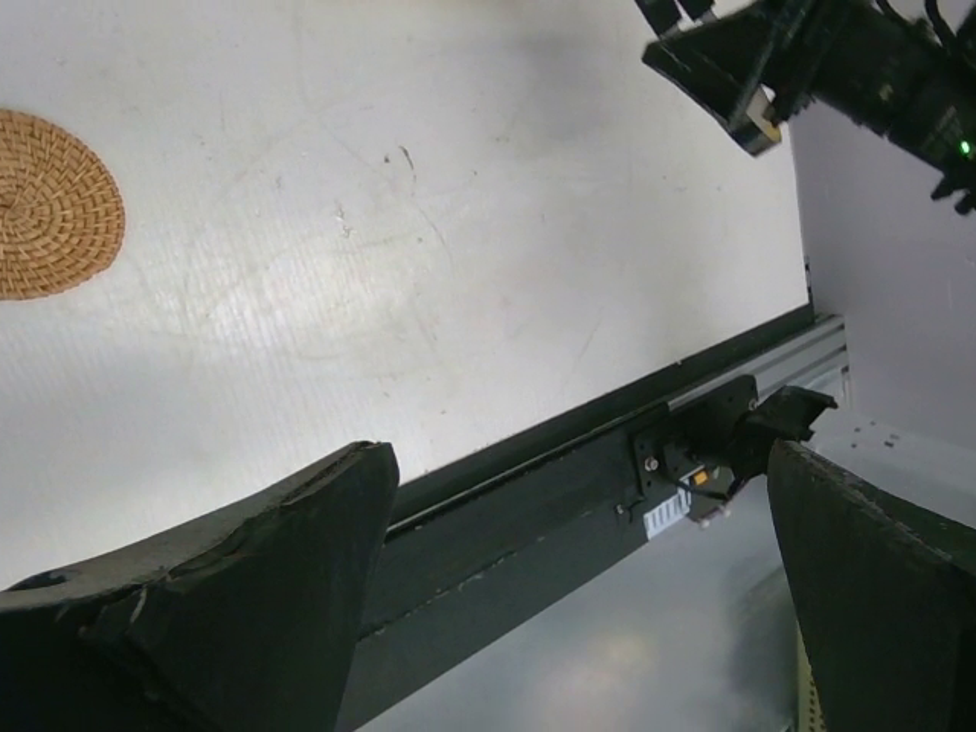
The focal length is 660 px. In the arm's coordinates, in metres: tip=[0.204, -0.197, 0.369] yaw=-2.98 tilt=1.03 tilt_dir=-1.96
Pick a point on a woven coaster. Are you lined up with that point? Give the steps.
Woven coaster: pixel (25, 199)
Spot straight below the gripper: (219, 377)
Offset right in the picture ~ -0.092 m
Offset up in the picture ~ 0.098 m
Picture right, in the arm's axes = (cos(yaw), sin(yaw)) = (cos(-2.98), sin(-2.98)) = (-0.987, -0.161)
Picture up, in the arm's axes = (-sin(yaw), cos(yaw)) = (0.161, -0.987)
Move = offset right * picture right + offset up * picture up = -0.092 * (-0.987, -0.161) + 0.098 * (0.161, -0.987) = (0.107, -0.082) m
Goal = tip + move = (0.204, -0.197) + (0.107, -0.082) = (0.311, -0.279) m
Length of the move = sqrt(0.107**2 + (-0.082)**2) = 0.135 m
Lined up (within 0.02 m)? 0.135 >= 0.02, so no
